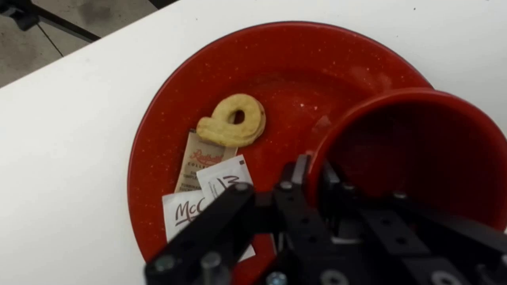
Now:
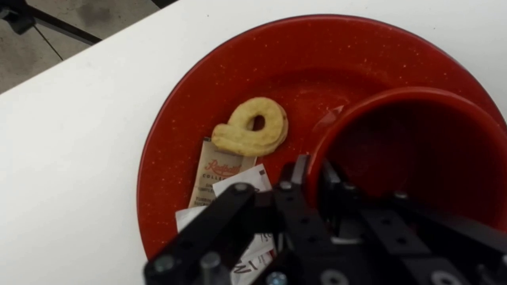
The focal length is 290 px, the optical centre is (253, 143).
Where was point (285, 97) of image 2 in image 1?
[264, 94]
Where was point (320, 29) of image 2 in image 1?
[294, 34]
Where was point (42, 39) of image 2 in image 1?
[43, 36]
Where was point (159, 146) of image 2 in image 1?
[149, 135]
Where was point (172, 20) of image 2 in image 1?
[164, 22]
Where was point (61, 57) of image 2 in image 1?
[61, 54]
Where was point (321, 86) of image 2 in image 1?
[296, 85]
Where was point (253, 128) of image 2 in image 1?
[234, 121]
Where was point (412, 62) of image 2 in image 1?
[375, 66]
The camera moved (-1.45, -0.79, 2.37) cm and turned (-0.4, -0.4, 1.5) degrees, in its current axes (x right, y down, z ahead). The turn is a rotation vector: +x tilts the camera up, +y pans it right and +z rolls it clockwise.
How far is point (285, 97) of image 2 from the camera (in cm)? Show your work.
Same point in image 1: (264, 94)
Lens distortion: small
Corrected for the turn = (264, 94) rotated by (0.4, 0.4, -1.5) degrees = (265, 92)
Disparity in x = 265 - 285 = -20 px
Pixels from centre = 265 - 253 = 12 px
Depth = (focal length · move right - pixels from centre · move ahead) / disparity = (290 · (-1.45) - 12 · 2.37) / (-20) = (-420.5 - 28.44) / (-20) = -448.94 / (-20) = 22.4 cm
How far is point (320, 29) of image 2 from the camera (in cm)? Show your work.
Same point in image 1: (294, 34)
Lens distortion: small
Corrected for the turn = (294, 34) rotated by (0.4, 0.4, -1.5) degrees = (293, 31)
Disparity in x = 293 - 320 = -27 px
Pixels from centre = 293 - 253 = 40 px
Depth = (focal length · move right - pixels from centre · move ahead) / disparity = (290 · (-1.45) - 40 · 2.37) / (-27) = (-420.5 - 94.8) / (-27) = -515.3 / (-27) = 19.1 cm
